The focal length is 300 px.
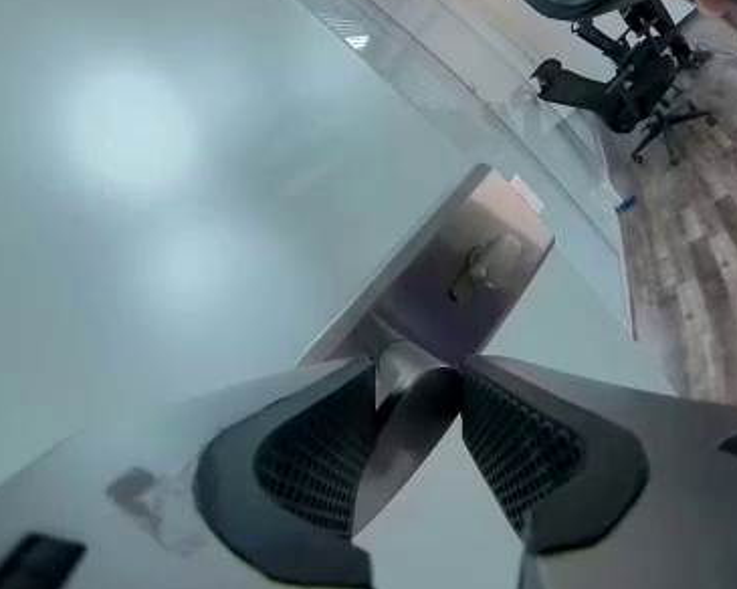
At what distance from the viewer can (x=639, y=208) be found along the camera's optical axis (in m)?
1.340

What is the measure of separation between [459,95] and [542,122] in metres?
0.823

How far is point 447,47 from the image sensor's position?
3.862ft

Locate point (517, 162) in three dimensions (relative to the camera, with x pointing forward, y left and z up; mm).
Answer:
(1060, -608, 520)

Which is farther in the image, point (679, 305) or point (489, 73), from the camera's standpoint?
point (489, 73)

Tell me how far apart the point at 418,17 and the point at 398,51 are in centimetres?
59.7

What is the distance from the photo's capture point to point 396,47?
0.927 meters

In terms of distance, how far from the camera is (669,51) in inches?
57.03

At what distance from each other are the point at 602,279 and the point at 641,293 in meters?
0.216

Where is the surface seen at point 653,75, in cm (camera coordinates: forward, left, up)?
(107.2, -178.8, 126.9)

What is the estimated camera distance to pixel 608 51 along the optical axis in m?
1.505

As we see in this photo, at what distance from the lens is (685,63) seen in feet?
4.347

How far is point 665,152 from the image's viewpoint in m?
1.308

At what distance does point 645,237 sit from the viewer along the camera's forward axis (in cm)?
119.7

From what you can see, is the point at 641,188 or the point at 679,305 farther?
the point at 641,188

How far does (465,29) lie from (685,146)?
1.704 meters
